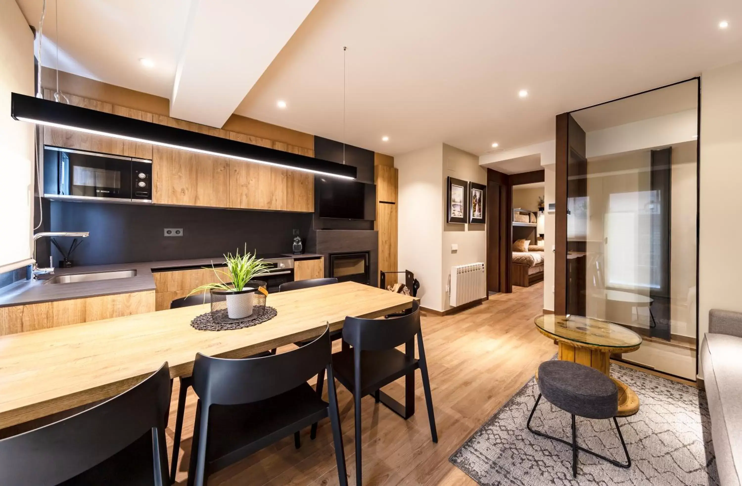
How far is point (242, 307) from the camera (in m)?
1.542
